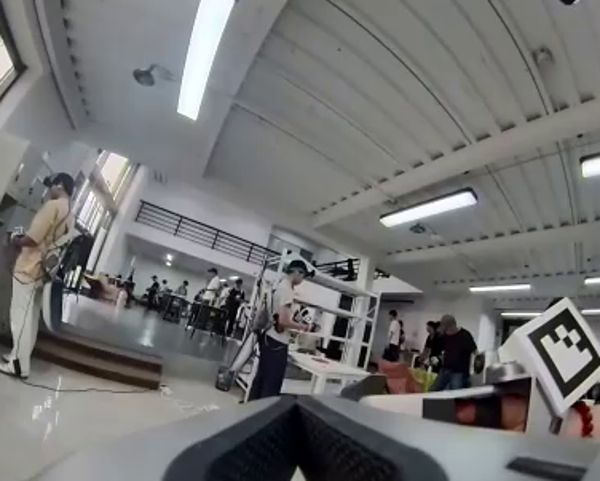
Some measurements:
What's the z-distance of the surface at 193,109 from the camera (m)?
1.814 meters
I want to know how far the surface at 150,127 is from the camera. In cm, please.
243.1 centimeters
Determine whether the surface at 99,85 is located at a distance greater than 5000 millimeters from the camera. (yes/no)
no
